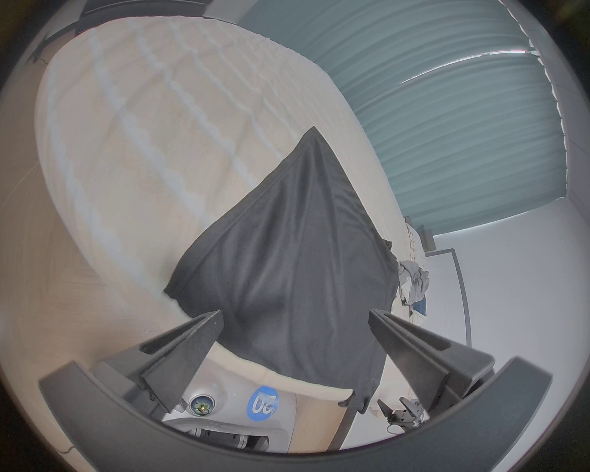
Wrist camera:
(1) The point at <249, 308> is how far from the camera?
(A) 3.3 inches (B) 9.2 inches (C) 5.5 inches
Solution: C
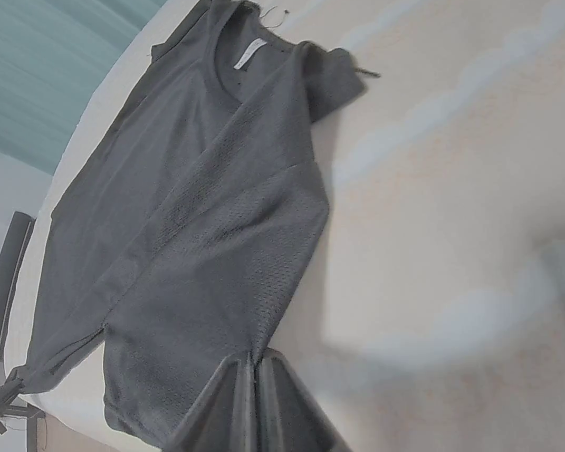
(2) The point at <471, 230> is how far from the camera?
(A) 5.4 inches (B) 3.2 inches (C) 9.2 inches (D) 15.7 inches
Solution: B
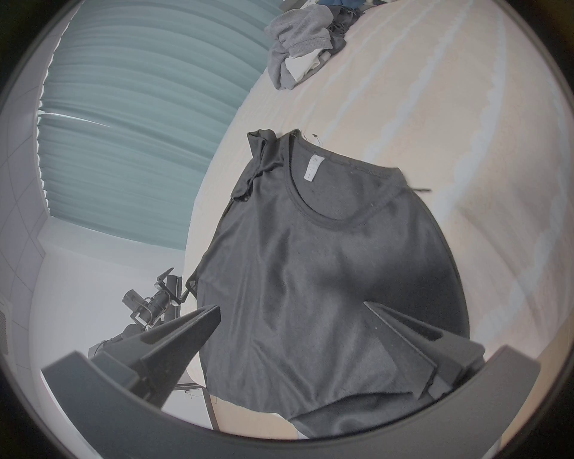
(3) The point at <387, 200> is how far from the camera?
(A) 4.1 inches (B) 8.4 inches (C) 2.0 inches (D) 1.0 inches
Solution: A
